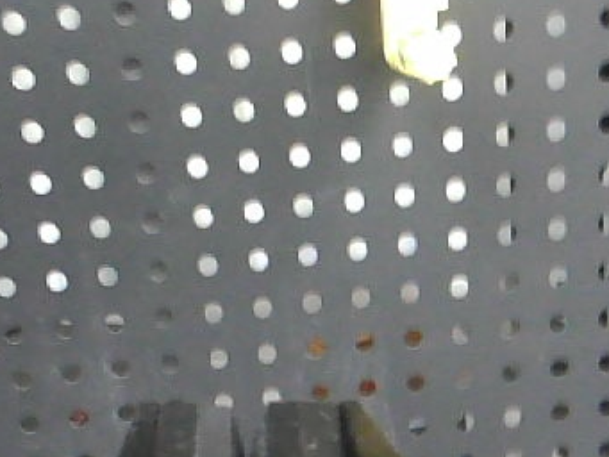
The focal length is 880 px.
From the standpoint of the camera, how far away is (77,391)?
0.28 metres

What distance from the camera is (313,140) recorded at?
26.9cm

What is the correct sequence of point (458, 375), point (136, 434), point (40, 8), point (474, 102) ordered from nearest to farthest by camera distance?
point (136, 434), point (40, 8), point (474, 102), point (458, 375)

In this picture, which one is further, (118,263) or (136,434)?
(118,263)

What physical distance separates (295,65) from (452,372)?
4.48 inches

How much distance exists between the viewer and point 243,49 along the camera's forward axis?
0.26 metres

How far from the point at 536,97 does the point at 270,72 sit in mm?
81

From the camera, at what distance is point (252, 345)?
0.28m

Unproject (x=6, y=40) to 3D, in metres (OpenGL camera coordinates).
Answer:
(-0.086, 0.055, -0.251)

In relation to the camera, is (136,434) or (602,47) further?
(602,47)

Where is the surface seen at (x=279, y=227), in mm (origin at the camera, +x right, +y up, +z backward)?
(-8, 0, -275)

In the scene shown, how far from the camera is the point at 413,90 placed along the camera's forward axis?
10.58 inches

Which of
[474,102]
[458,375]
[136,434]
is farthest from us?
[458,375]

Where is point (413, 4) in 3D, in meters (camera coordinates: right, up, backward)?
(0.030, 0.062, -0.245)

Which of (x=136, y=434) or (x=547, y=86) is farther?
(x=547, y=86)

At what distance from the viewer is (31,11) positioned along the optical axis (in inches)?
9.84

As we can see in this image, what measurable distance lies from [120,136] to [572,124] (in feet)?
0.45

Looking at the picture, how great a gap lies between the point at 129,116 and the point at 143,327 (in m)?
0.07

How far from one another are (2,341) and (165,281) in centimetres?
5.5

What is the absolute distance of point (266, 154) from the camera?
0.882 ft

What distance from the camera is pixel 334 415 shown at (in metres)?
0.11

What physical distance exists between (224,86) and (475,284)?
10.3 centimetres

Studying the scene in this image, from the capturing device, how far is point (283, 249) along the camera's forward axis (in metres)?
0.28
